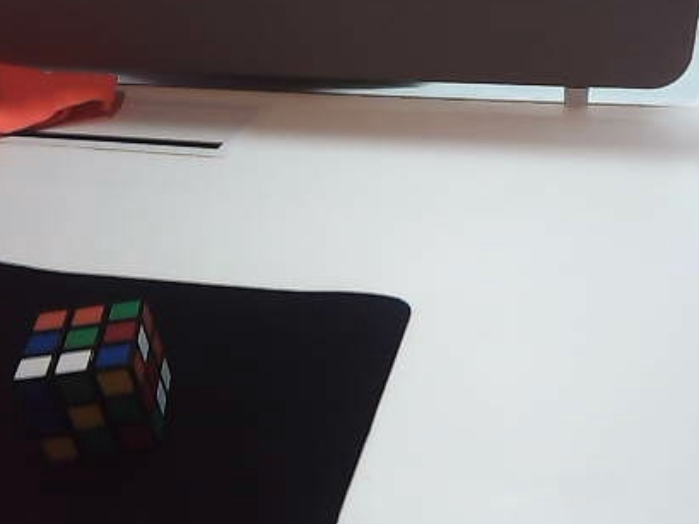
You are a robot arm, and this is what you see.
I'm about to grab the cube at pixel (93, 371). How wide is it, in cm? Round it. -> roughly 8 centimeters
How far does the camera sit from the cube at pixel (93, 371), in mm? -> roughly 381 millimeters
